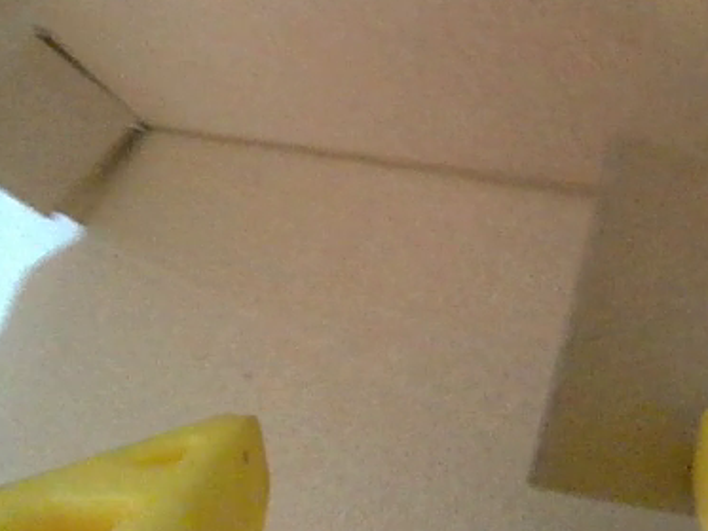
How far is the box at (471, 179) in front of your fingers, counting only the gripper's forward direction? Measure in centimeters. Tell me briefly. Approx. 7.1 centimeters.
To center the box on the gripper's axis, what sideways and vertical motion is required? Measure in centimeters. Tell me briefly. 0.1 centimeters to the left and 0.2 centimeters up, roughly.
